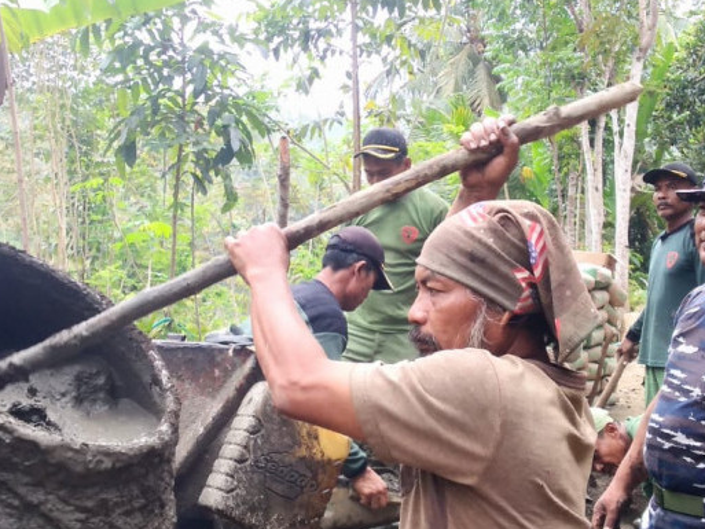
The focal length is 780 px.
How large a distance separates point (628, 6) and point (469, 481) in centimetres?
900

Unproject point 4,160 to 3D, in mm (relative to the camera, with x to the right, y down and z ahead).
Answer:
(-4675, -1401, 10592)

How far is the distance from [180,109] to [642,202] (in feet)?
28.8

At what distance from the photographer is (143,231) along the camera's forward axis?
27.2 feet

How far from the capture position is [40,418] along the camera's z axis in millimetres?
1882

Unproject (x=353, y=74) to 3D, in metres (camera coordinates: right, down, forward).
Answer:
(0.01, -1.44, 6.00)

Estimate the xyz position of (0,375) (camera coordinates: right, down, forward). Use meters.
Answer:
(-0.86, 0.27, 1.90)

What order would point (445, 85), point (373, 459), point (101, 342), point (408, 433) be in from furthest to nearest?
1. point (445, 85)
2. point (373, 459)
3. point (101, 342)
4. point (408, 433)

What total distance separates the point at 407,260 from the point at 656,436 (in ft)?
7.14

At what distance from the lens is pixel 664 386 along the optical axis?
2524 mm

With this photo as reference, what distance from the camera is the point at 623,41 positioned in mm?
8919

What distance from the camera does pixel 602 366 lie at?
6.14 metres

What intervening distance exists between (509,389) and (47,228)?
364 inches

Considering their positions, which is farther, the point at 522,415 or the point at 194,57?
the point at 194,57

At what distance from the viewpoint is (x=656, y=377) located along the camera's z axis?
431cm

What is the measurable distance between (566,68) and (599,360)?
14.7 feet

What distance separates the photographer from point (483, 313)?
5.12 ft

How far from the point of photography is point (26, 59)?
7.71m

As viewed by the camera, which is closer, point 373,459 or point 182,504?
point 182,504

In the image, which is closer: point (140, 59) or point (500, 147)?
point (500, 147)

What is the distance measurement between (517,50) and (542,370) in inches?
388

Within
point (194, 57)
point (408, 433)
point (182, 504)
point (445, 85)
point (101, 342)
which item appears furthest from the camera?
point (445, 85)

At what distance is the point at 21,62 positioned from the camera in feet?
24.8
